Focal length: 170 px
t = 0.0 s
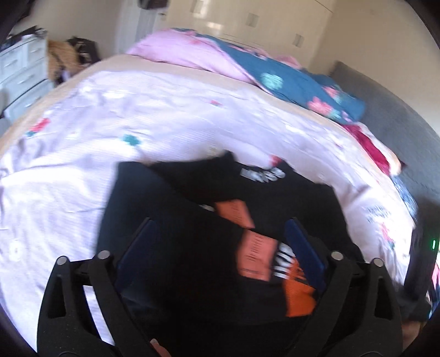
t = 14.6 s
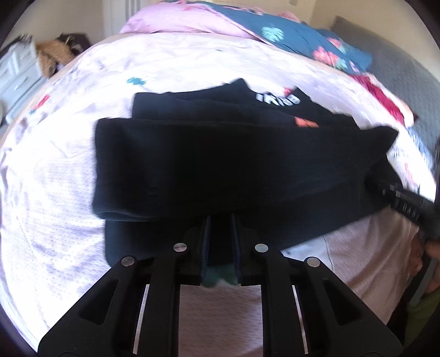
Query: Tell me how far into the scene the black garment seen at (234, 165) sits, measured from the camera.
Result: about 0.129 metres
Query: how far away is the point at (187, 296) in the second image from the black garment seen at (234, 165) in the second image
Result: about 0.106 metres
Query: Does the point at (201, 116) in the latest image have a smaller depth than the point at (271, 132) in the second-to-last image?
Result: yes
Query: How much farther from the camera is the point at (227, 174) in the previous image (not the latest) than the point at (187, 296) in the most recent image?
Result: 0.183 metres
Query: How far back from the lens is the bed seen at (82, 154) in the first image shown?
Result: about 0.213 metres
